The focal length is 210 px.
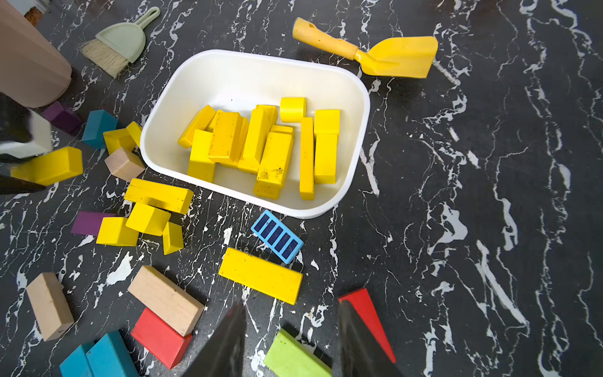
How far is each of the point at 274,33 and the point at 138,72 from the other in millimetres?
250

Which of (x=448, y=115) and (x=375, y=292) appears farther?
(x=448, y=115)

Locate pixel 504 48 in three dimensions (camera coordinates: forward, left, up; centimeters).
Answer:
(28.4, -28.6, 17.9)

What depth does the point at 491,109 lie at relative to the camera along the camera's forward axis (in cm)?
26.2

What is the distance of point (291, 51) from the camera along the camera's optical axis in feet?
1.111

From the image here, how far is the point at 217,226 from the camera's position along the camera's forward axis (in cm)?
26.9

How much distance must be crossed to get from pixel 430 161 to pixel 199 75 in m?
0.311

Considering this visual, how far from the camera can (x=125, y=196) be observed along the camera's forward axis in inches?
11.16

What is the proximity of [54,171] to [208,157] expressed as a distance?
0.185 meters

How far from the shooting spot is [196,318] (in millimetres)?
230

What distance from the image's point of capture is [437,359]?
19.7 centimetres

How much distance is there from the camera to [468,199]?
234mm

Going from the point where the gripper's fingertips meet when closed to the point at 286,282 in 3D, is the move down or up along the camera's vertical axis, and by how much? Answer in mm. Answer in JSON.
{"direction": "down", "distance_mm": 39}

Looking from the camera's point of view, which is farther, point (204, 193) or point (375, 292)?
point (204, 193)

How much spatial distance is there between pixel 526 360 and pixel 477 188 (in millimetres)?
151

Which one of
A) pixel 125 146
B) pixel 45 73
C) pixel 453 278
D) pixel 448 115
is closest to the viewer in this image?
pixel 453 278

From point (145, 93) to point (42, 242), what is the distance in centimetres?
25.3

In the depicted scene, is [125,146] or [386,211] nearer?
[386,211]

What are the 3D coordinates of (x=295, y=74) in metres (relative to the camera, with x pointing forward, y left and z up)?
(0.255, -0.003, 0.131)

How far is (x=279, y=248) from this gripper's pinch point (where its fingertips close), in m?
0.141

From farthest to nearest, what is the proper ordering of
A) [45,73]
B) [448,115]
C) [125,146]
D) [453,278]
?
[45,73]
[125,146]
[448,115]
[453,278]

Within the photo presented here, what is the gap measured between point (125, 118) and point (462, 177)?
0.492m

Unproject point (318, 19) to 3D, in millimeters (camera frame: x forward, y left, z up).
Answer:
(352, -43, 267)

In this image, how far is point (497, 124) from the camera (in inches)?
10.05

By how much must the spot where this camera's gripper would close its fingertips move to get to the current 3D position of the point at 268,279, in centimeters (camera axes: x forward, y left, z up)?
(13.1, 2.7, -3.8)

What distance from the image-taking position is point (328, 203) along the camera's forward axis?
18.9 centimetres

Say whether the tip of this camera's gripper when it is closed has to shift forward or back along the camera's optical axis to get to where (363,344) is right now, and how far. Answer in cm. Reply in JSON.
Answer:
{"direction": "back", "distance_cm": 2.7}
